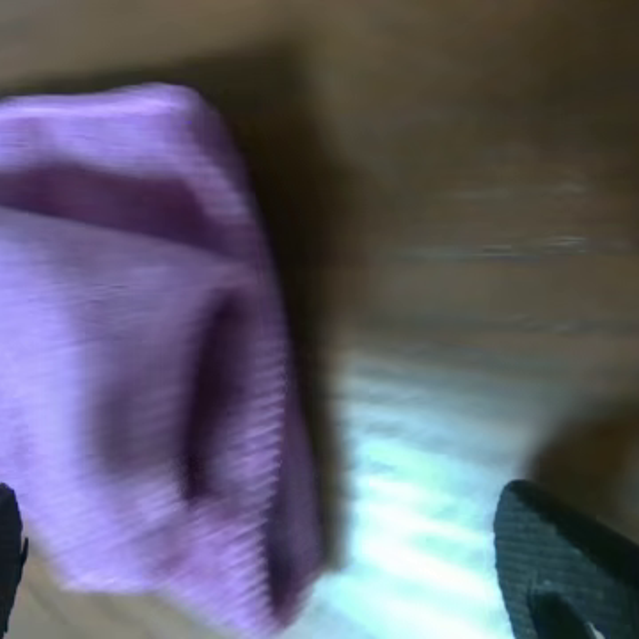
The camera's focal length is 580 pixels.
[request] how much further forward from the gripper tips to the cloth located at (x=20, y=236)
[reply] Approx. 65 mm.
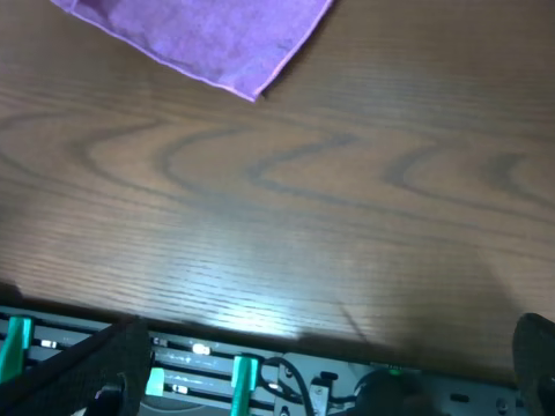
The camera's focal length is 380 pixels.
[request] how much further forward from the gripper tips to the cloth located at (x=228, y=41)
[reply] Approx. 346 mm.
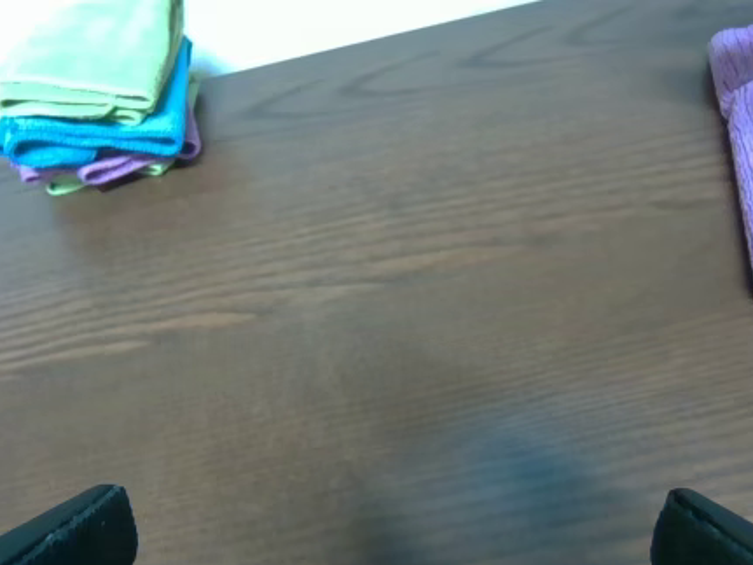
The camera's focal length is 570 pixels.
[request] how much further forward from the gripper tips to the cloth located at (x=88, y=70)
[reply] Approx. 345 mm.
